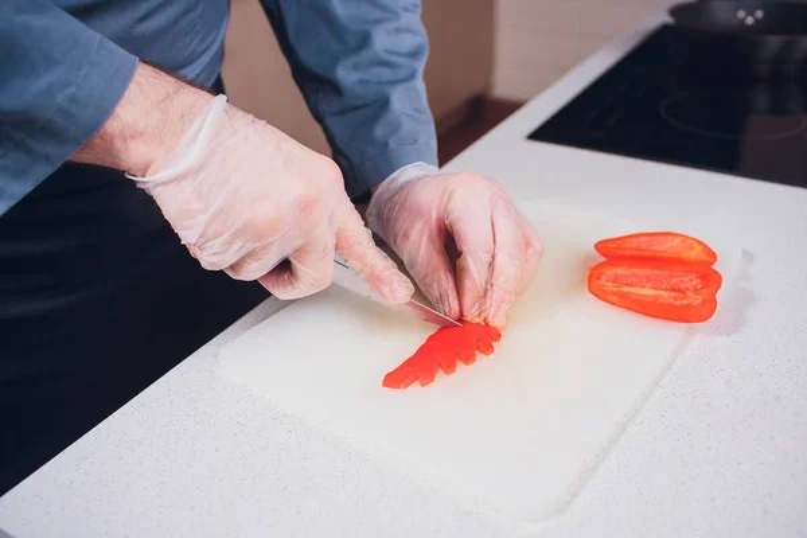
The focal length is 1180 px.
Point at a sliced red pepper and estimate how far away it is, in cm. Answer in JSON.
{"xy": [658, 288], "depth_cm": 78.4}
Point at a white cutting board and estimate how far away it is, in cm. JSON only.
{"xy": [486, 402], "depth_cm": 71.2}
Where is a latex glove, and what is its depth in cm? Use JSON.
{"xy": [264, 209], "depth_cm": 70.7}
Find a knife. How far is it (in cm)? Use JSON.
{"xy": [406, 308], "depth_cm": 79.8}
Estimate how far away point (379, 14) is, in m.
0.91
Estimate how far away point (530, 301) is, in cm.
80.8
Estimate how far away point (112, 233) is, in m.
0.89
